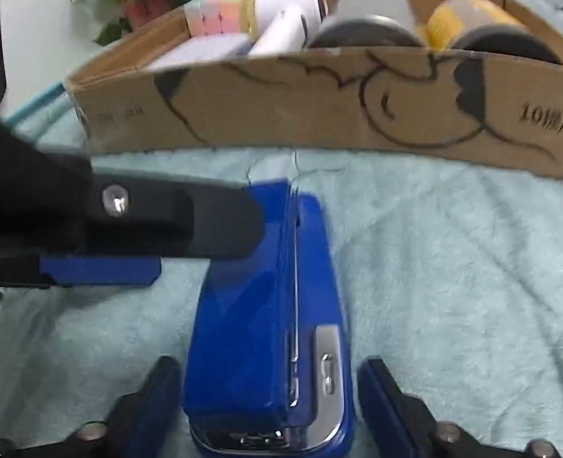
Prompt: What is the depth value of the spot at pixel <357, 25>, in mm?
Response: 160 mm

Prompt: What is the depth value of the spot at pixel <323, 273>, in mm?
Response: 129 mm

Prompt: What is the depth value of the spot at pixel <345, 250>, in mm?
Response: 159 mm

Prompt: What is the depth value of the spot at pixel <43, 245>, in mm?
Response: 53 mm

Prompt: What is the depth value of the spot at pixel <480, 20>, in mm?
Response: 153 mm

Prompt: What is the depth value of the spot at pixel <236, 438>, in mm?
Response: 88 mm

